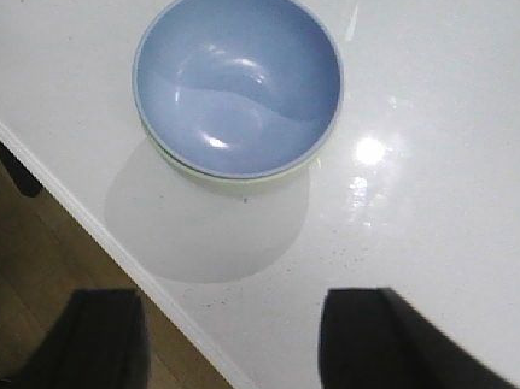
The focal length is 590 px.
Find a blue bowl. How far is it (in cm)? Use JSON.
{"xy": [238, 72], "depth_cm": 43.9}
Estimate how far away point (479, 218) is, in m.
0.41
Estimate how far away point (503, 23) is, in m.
0.49
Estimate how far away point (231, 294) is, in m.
0.38
